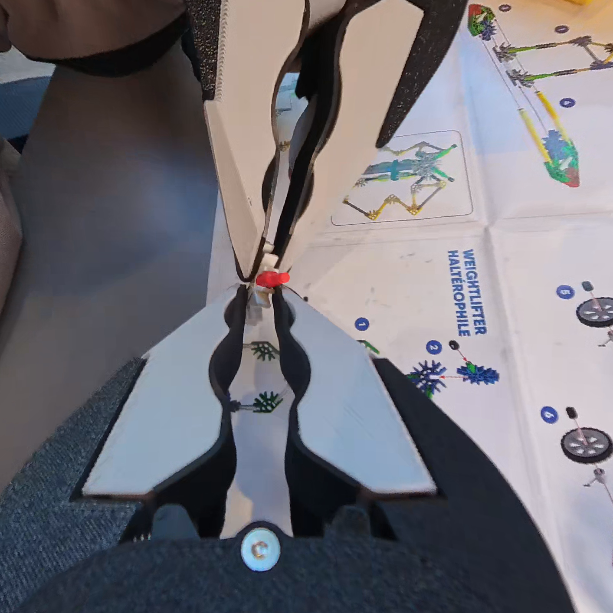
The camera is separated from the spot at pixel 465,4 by 12.6 centimetres.
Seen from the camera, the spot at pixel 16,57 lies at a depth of 52.9 centimetres.
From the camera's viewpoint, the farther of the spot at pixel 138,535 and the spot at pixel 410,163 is the spot at pixel 410,163.
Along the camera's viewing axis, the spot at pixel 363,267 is 18.7 centimetres out.
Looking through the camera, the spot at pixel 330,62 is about 12.1 centimetres away.
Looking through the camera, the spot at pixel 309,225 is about 13.8 centimetres away.
